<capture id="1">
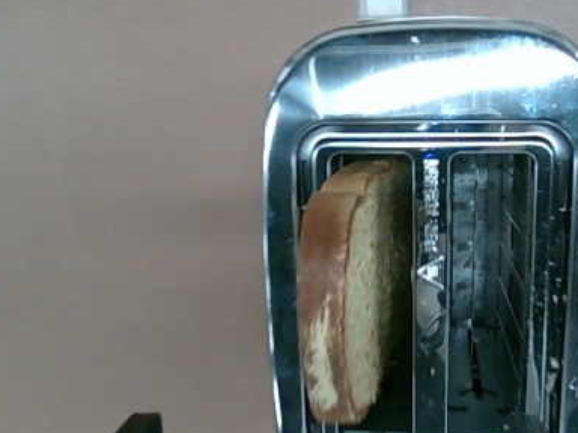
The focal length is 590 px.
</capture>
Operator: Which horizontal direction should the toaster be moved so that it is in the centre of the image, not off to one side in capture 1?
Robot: left
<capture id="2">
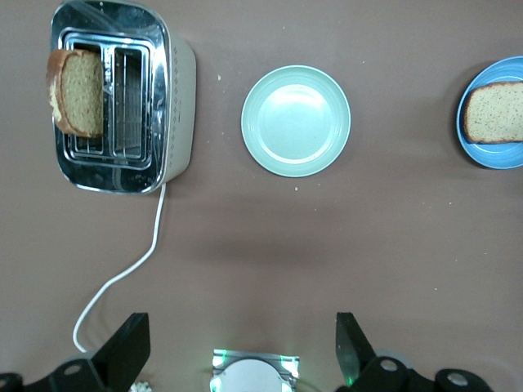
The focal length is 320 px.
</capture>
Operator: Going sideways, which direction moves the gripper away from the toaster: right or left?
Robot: right
